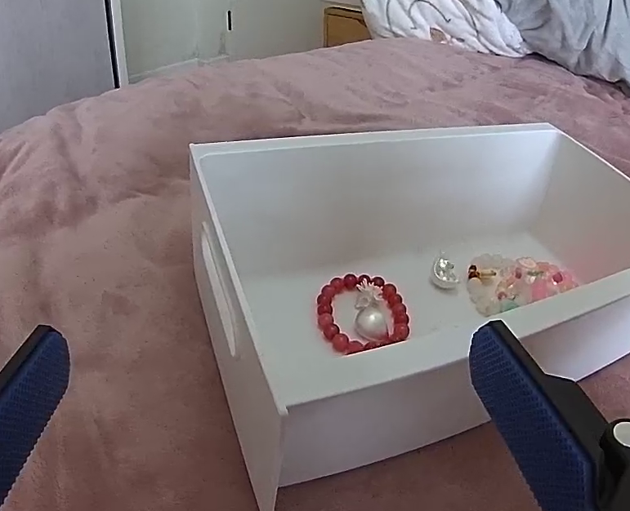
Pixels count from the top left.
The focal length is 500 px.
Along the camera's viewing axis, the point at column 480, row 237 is 401mm out.
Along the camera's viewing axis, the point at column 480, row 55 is 868mm out.
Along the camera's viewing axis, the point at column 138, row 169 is 413mm out.
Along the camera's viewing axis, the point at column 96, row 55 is 1505mm out.
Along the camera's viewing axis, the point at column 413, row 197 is 350mm out.
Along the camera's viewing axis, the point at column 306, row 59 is 677mm out.
